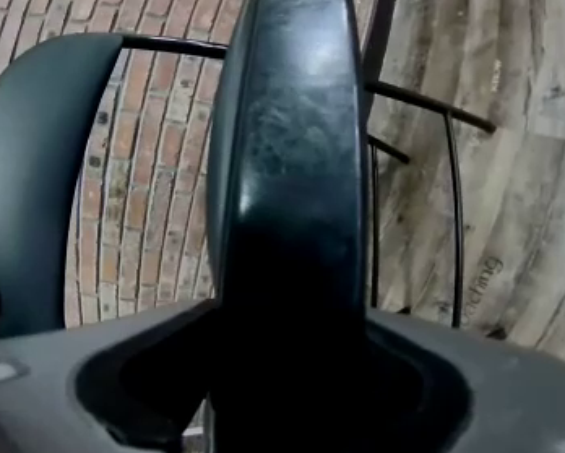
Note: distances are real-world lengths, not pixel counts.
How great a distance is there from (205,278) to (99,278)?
317 millimetres

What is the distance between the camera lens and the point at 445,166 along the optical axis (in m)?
0.56

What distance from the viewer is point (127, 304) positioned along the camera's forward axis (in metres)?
0.69

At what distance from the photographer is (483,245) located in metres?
0.48

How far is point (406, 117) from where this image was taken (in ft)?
2.15

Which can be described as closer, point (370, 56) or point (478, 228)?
point (478, 228)

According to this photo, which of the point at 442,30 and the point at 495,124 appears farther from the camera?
the point at 442,30

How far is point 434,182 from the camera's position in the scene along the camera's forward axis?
590mm

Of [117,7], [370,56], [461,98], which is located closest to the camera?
[117,7]

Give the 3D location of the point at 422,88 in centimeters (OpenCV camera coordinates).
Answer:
(42.2, -39.1, 59.9)

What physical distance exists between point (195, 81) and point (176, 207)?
1.100 feet

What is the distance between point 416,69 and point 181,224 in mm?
851

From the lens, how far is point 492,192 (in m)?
0.46

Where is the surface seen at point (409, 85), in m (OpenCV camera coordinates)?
(0.402, -0.422, 0.635)

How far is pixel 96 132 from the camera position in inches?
18.69

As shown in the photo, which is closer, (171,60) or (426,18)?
(171,60)

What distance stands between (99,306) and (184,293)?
0.27 metres

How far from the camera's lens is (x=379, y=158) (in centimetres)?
74.8

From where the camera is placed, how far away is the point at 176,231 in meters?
0.67

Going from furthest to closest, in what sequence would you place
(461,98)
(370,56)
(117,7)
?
(370,56)
(461,98)
(117,7)

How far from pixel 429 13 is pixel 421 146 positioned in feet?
1.50

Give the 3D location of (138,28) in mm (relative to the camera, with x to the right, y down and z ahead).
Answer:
(-342, -452, 411)

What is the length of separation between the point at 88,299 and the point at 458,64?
125.9 centimetres
